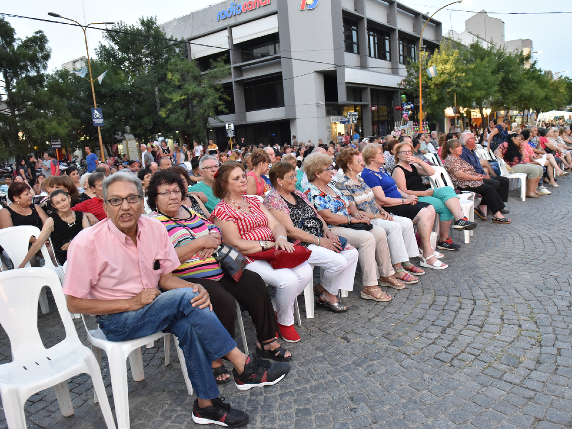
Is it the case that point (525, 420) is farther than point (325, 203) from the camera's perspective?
No

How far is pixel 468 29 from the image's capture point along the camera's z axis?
61.1 meters

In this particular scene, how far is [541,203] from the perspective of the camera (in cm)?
834

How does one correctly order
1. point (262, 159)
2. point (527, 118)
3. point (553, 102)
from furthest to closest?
point (527, 118), point (553, 102), point (262, 159)

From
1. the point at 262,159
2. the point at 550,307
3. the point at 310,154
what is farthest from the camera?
the point at 262,159

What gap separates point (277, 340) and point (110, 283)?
1539 mm

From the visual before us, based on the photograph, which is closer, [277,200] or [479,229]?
[277,200]

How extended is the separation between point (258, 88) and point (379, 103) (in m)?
9.83

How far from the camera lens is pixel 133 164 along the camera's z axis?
10.8 meters

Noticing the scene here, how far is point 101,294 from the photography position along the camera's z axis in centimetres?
241

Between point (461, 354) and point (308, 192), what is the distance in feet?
7.41

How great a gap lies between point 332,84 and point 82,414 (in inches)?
1158

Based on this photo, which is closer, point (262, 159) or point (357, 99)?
point (262, 159)

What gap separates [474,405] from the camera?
2.41 meters

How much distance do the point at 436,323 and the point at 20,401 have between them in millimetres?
3046

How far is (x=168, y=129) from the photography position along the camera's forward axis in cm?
3109

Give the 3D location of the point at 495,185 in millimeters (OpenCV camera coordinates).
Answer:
(3916, -533, 7453)

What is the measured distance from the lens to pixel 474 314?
3623 millimetres

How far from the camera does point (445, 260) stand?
5215 mm

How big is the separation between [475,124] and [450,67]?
2809cm

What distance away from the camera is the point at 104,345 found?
2.42 metres

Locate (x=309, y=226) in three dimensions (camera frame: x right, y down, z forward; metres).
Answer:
(0.25, 0.13, 4.11)

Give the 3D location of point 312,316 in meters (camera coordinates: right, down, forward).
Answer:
(0.25, 0.98, 3.83)
